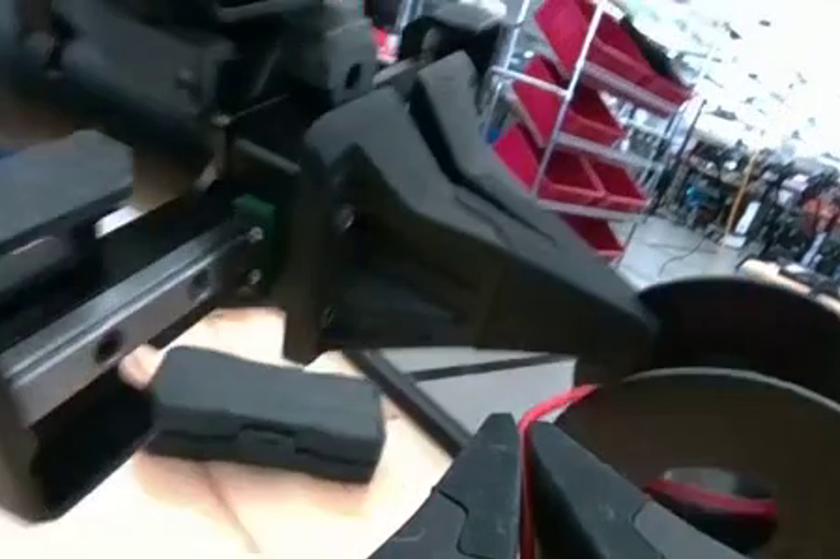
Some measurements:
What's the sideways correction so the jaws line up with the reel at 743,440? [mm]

About 46 mm right.

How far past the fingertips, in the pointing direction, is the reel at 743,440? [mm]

11 mm along the approach axis.

